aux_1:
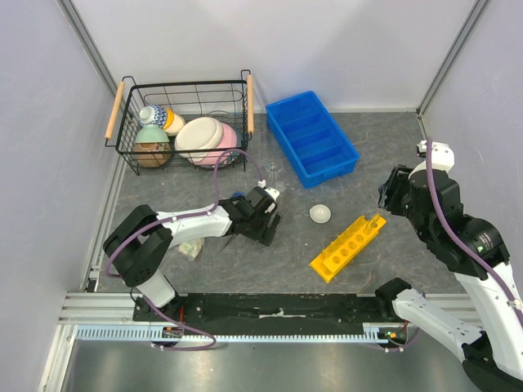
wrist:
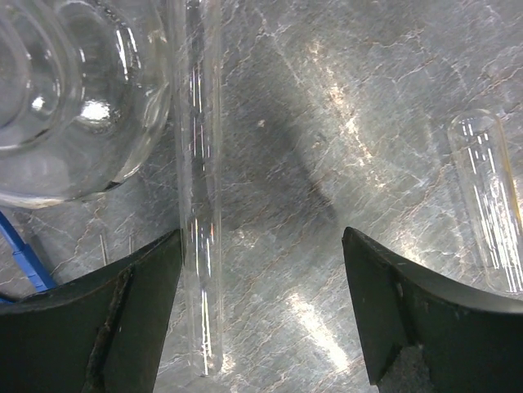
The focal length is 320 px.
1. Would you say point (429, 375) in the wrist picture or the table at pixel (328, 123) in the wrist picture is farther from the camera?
The table at pixel (328, 123) in the wrist picture.
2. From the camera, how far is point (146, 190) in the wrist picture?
14.3 centimeters.
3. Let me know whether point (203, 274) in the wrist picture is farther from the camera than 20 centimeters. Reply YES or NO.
NO.
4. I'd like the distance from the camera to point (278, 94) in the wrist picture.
13.2 centimeters.
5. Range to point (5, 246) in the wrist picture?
14.6 centimeters.
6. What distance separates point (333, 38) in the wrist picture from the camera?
12.6 centimeters.
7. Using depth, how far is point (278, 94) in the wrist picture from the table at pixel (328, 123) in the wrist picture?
2.5 centimeters.
